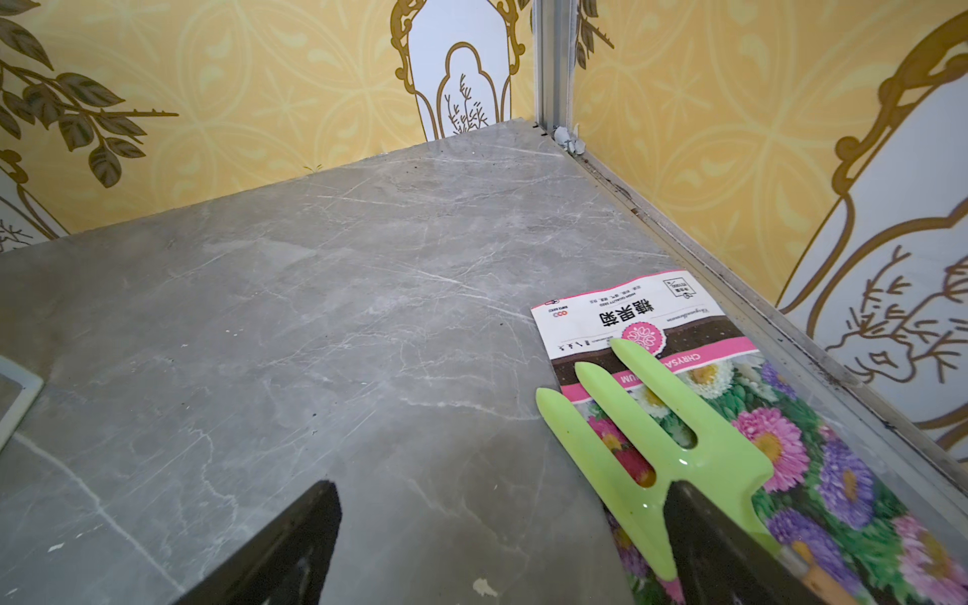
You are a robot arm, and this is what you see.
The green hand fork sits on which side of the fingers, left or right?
Right

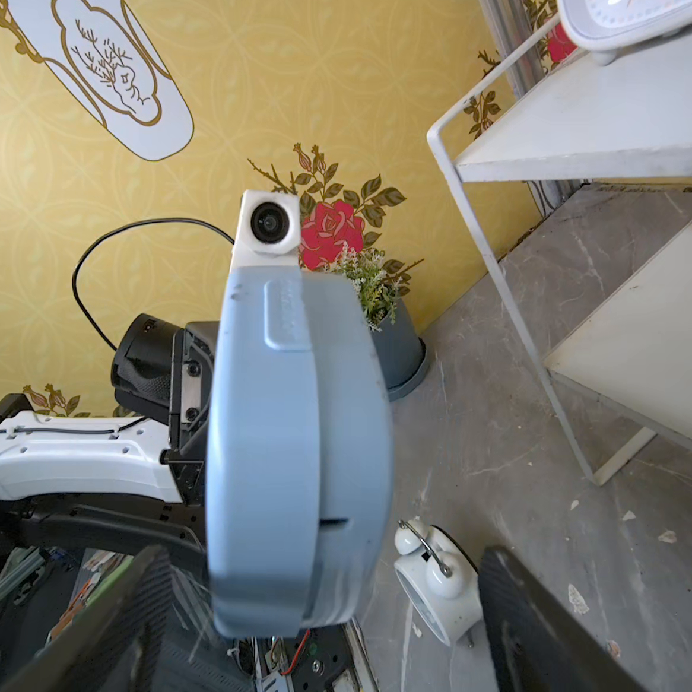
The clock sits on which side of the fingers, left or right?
Right

